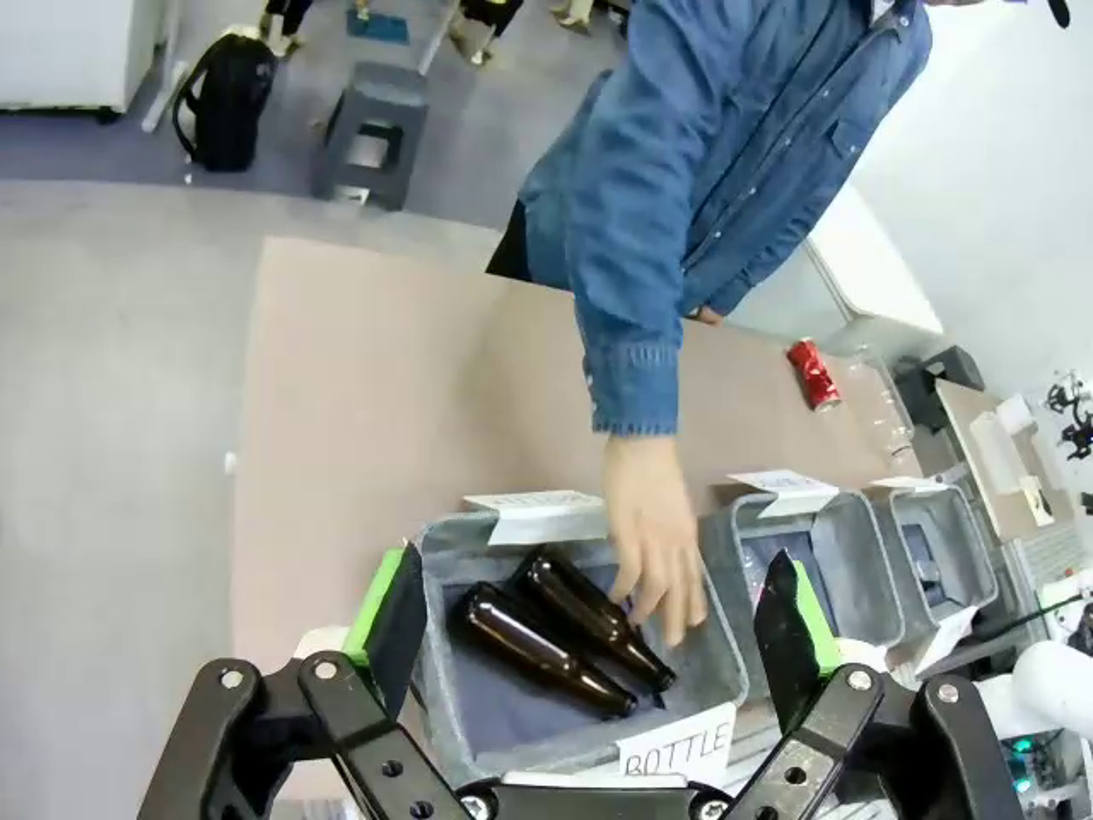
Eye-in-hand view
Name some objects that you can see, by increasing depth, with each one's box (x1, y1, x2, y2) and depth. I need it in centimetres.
white paper sign: [617, 702, 736, 784]; 47.8 cm
gray plastic bin: [415, 511, 746, 786]; 50.9 cm
brown glass bottle: [449, 583, 637, 718]; 51.7 cm
white paper sign: [465, 490, 608, 545]; 55.1 cm
brown glass bottle: [514, 548, 676, 692]; 55.1 cm
white paper sign: [729, 470, 839, 518]; 70.8 cm
clear plastic bottle: [741, 545, 769, 610]; 73.8 cm
white paper sign: [915, 606, 979, 676]; 75.7 cm
gray plastic bin: [700, 492, 905, 697]; 78.9 cm
white paper sign: [873, 477, 950, 494]; 88.7 cm
gray plastic bin: [873, 487, 997, 639]; 94.4 cm
red soda can: [787, 338, 842, 410]; 99.0 cm
white cabinet: [729, 184, 943, 362]; 141.8 cm
black backpack: [172, 34, 277, 171]; 157.7 cm
gray plastic stool: [313, 62, 429, 210]; 178.2 cm

